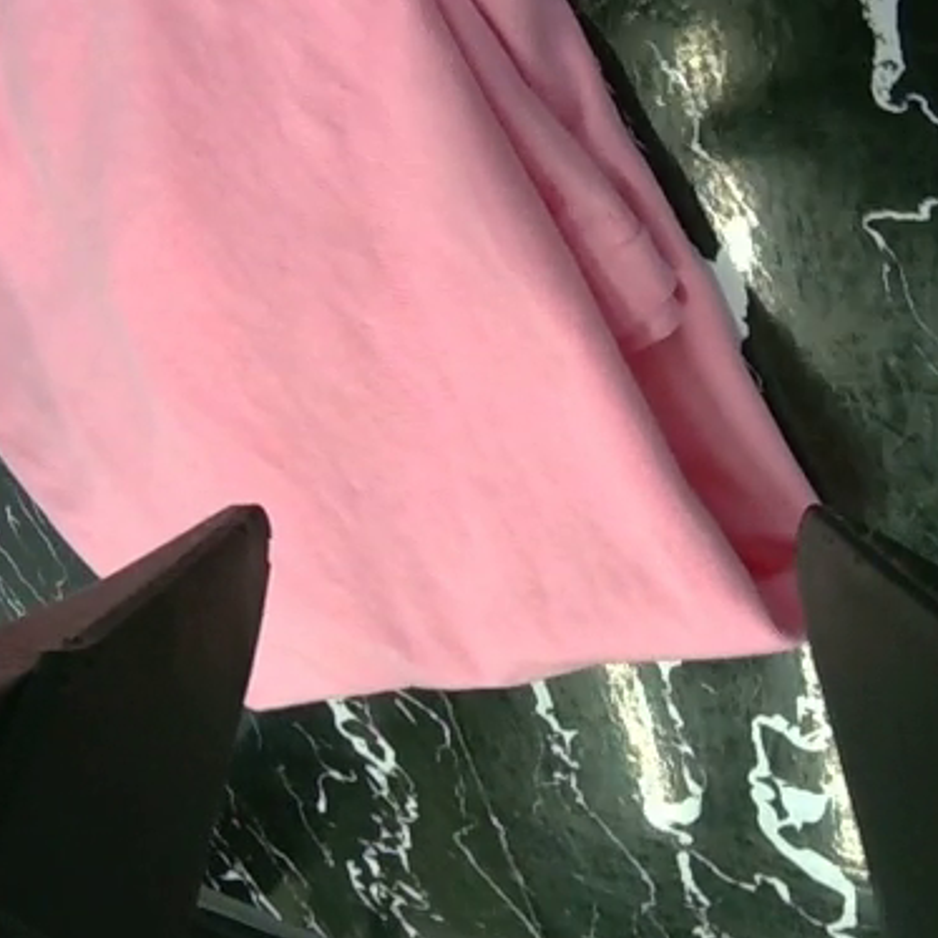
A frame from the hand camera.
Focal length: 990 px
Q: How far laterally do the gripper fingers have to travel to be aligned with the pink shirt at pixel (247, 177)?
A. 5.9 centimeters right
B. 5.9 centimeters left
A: B.
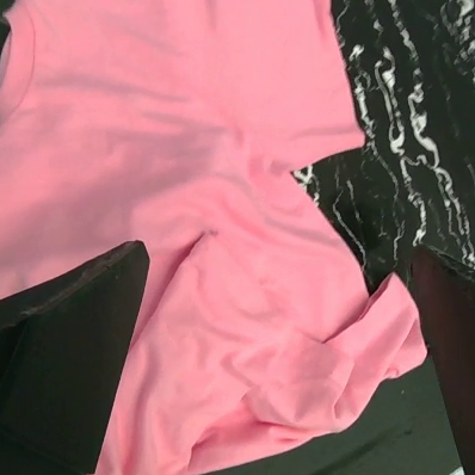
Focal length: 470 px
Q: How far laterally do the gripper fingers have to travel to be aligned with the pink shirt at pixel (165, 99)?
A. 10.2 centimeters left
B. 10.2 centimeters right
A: A.
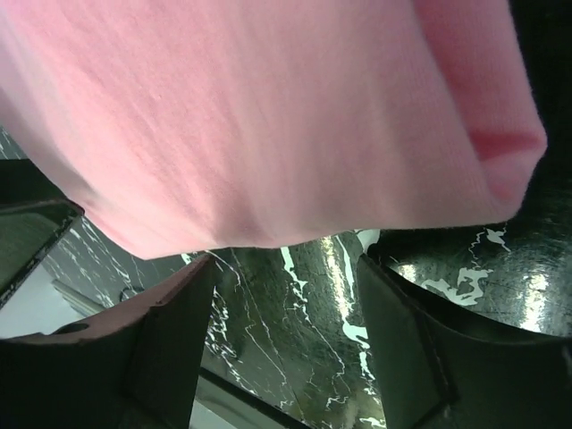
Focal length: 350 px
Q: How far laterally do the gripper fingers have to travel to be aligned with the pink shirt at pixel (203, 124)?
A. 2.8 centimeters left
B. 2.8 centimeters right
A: A.
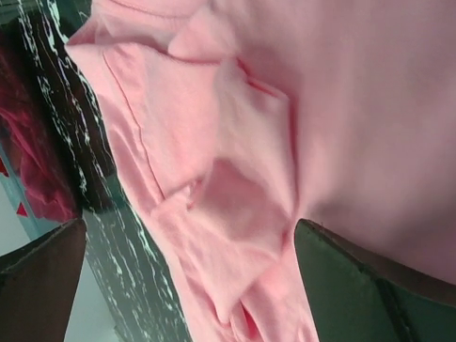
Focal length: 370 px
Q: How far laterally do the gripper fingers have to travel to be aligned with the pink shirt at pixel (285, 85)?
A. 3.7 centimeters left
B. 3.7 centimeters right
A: B.
